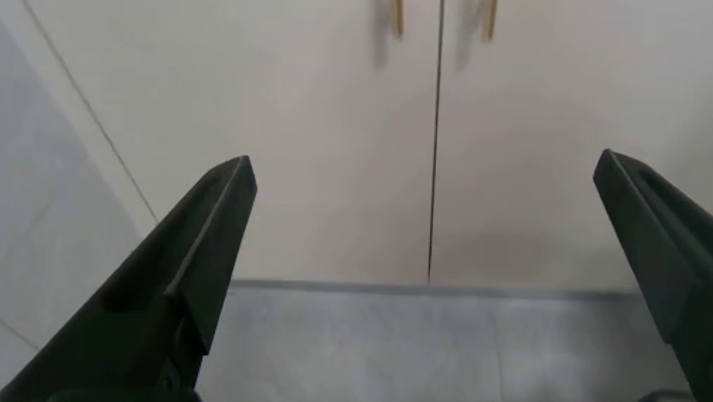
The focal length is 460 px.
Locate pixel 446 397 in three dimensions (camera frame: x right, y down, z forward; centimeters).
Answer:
(13.3, 28.9, 67.5)

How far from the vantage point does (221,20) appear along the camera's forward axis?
1.672 ft

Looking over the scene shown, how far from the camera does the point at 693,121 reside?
20.55 inches

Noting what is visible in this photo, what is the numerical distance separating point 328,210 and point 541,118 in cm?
33.4

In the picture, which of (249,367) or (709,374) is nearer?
(709,374)

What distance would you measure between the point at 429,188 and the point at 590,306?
350 mm

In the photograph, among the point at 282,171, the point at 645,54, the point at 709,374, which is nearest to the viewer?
the point at 709,374

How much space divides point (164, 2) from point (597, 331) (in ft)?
2.477

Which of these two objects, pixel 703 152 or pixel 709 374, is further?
pixel 703 152

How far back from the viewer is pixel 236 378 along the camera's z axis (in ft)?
2.364

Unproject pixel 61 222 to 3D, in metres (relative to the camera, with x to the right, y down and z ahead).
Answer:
(-0.393, 0.029, 0.643)

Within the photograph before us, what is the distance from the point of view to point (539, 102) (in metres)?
0.529

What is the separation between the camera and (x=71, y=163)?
0.653 metres

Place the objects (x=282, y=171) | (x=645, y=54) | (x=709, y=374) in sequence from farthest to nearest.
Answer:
(x=282, y=171), (x=645, y=54), (x=709, y=374)

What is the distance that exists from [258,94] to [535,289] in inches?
21.26

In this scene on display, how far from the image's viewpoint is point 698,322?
85mm

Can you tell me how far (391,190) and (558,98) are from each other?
0.257 meters

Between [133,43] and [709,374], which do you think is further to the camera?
[133,43]

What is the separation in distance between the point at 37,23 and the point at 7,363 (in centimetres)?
39.0

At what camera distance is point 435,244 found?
0.745 meters

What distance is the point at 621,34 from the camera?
1.514 feet

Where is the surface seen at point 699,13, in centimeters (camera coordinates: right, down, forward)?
(35.1, -19.2, 43.6)

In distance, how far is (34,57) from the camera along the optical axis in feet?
1.895
